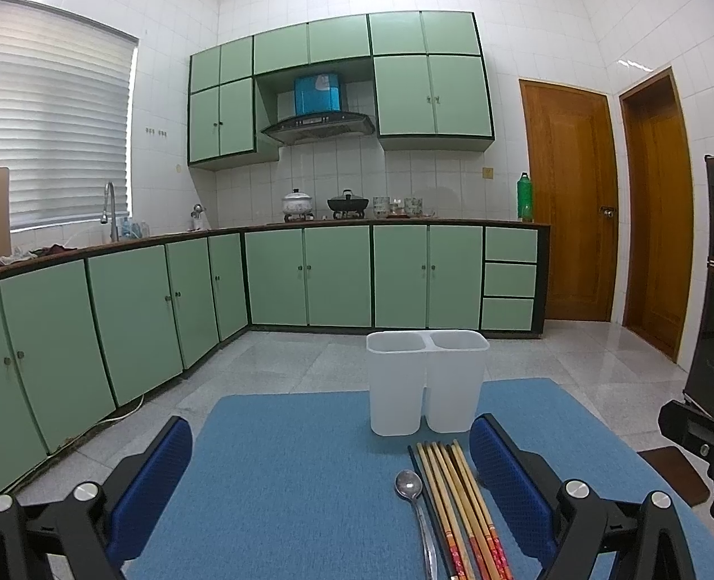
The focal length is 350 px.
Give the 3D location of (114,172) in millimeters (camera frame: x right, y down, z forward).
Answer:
(-1514, -790, 1709)

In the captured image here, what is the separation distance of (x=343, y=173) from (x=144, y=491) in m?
2.785

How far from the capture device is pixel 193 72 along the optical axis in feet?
7.398

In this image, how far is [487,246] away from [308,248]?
3.859 ft

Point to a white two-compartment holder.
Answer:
(427,382)

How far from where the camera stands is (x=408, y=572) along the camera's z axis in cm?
21.2

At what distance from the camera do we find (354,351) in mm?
2070

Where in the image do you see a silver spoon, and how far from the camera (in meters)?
[418, 521], 0.272 meters

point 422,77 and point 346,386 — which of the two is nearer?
point 346,386

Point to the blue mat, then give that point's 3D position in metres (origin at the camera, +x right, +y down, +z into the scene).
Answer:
[286,510], at (-0.067, 0.218, 0.288)

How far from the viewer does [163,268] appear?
5.019 ft

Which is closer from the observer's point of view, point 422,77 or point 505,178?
point 422,77

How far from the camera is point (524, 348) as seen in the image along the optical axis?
1985 millimetres

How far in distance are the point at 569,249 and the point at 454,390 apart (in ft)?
8.741

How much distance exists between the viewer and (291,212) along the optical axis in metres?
2.477

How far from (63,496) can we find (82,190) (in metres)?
1.641

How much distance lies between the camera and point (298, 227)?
2.289m

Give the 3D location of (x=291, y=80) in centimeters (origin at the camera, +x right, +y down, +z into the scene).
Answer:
(-48.3, -168.0, 236.0)

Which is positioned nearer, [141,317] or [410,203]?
[141,317]

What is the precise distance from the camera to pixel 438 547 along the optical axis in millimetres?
239
